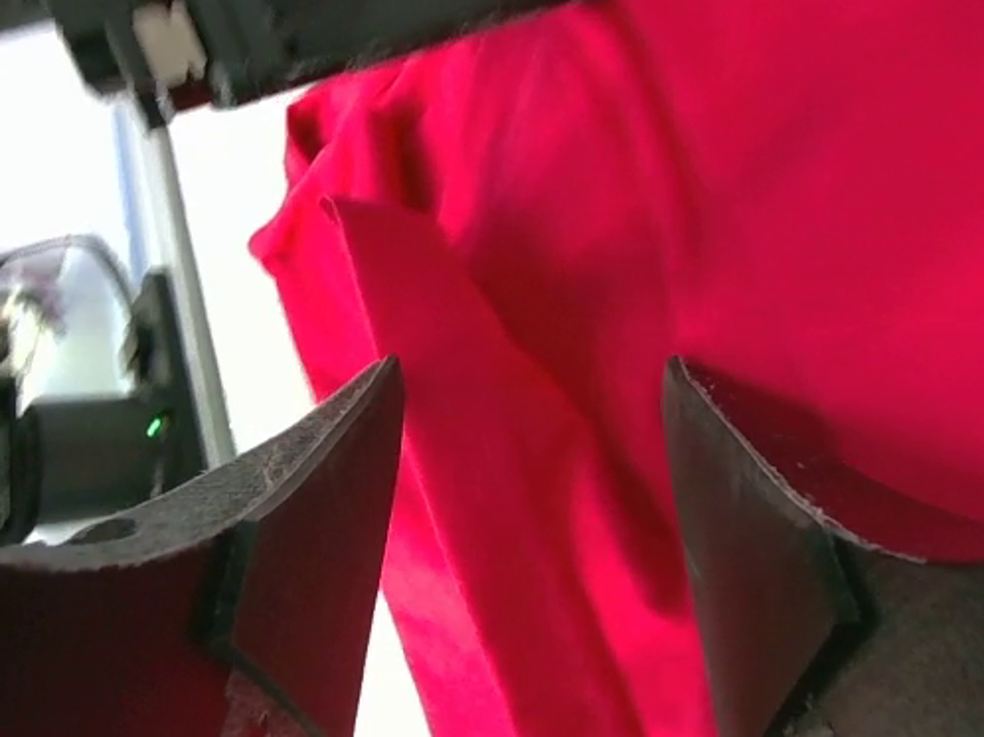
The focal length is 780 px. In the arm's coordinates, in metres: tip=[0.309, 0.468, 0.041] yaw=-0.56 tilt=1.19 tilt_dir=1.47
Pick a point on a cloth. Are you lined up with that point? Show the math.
Cloth: at (846, 157)
Spot straight below the gripper: (619, 378)
Error right in the picture ~ 0.054 m
Error up in the picture ~ 0.038 m
Picture right, in the arm's axes = (cos(yaw), sin(yaw)) = (cos(-0.56), sin(-0.56)) = (0.847, -0.531)
Picture up, in the arm's axes = (-sin(yaw), cos(yaw)) = (0.531, 0.847)
Move = error right * picture right + error up * picture up = 0.054 * (0.847, -0.531) + 0.038 * (0.531, 0.847) = (0.066, 0.004) m
New position = tip + move = (0.309, 0.468) + (0.066, 0.004) = (0.375, 0.472) m
Distance to move = sqrt(0.066**2 + 0.004**2) = 0.066 m
Lined up (within 0.02 m)? 0.066 >= 0.02, so no
